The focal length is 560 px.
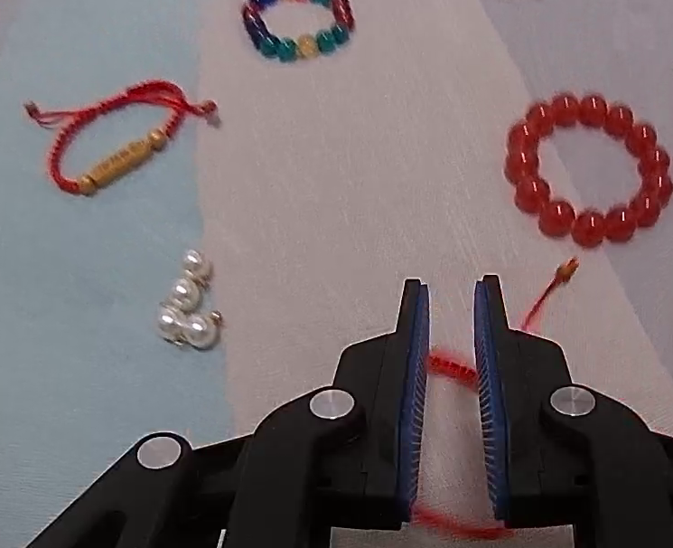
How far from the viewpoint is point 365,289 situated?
7.81 inches

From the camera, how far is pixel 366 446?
3.10 inches

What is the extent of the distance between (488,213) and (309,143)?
80 millimetres

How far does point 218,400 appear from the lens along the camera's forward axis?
0.185 meters

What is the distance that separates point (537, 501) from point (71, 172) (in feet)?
0.756

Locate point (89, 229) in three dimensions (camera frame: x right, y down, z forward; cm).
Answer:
(-10.5, -1.4, 21.8)

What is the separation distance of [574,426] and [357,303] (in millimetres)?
125

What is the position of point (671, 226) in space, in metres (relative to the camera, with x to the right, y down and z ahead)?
(0.135, -0.015, 0.197)

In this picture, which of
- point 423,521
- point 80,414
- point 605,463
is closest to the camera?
point 605,463

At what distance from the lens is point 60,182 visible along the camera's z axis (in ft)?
0.738

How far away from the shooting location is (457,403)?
177mm

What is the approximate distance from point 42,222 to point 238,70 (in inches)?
4.60

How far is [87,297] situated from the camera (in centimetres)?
20.5

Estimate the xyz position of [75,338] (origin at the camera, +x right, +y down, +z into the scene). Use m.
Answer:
(-0.102, 0.028, 0.199)

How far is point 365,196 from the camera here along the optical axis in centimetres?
21.5

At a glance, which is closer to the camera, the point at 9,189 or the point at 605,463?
the point at 605,463

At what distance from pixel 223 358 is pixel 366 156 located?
99 millimetres

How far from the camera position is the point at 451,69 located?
24.2 centimetres

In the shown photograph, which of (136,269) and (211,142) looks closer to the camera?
(136,269)

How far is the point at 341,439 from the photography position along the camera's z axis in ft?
0.260

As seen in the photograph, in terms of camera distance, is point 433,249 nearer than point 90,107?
Yes

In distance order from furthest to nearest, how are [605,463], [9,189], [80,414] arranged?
1. [9,189]
2. [80,414]
3. [605,463]

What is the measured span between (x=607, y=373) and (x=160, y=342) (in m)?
0.157
